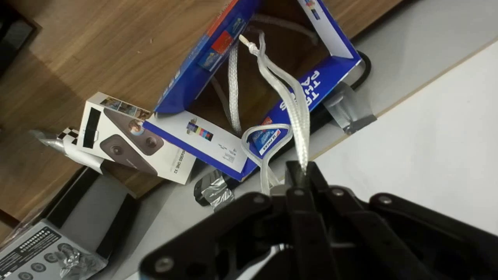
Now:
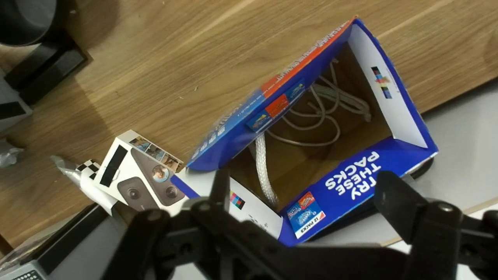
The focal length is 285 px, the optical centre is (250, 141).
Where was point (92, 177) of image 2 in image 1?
[74, 143]
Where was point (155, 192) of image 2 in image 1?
[136, 144]
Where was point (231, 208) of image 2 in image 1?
[201, 141]
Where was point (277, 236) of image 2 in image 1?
[245, 156]
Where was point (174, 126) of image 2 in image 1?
[140, 81]
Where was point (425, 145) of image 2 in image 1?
[351, 56]
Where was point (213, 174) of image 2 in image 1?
[180, 115]
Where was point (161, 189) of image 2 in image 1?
[141, 141]
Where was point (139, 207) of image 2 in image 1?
[125, 162]
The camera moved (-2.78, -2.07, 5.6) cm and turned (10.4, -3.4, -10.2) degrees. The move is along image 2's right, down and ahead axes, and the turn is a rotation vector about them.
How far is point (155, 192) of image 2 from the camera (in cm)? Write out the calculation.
Match in image 1: (136, 144)
Lens distortion: small
With the camera's turn undone = (136, 144) rotated by (-10.4, 3.4, 10.2) degrees = (151, 177)
Shift in y = 177 - 192 = -15 px
Pixels from centre = 177 - 141 = 36 px
Depth = (focal length * move down - pixels from centre * move ahead) / shift = (285 * (-2.07) - 36 * 5.6) / (-15) = (-589.95 - 201.6) / (-15) = -791.55 / (-15) = 52.8 cm
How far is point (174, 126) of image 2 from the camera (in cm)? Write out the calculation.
Match in image 1: (140, 81)
Lens distortion: small
With the camera's turn undone = (140, 81) rotated by (-10.4, 3.4, 10.2) degrees = (169, 118)
Shift in y = 118 - 126 = -8 px, too small to triangulate
Depth: about 55.9 cm
